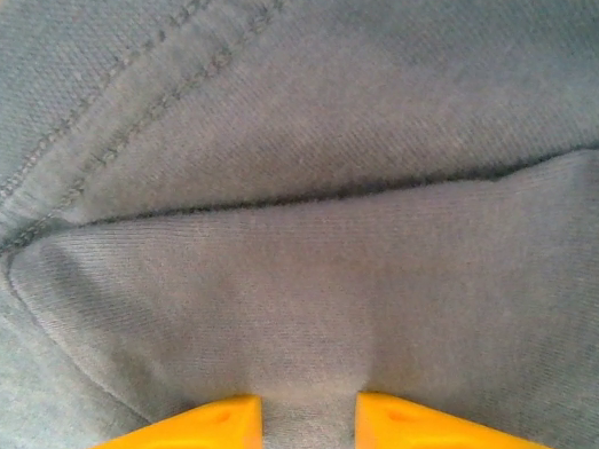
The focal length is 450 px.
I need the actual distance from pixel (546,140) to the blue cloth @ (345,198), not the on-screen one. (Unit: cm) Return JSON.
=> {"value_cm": 3.1}
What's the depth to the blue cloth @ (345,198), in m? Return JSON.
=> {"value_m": 0.073}
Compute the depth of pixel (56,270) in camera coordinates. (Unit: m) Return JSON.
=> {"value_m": 0.081}
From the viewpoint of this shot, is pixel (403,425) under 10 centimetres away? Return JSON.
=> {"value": true}
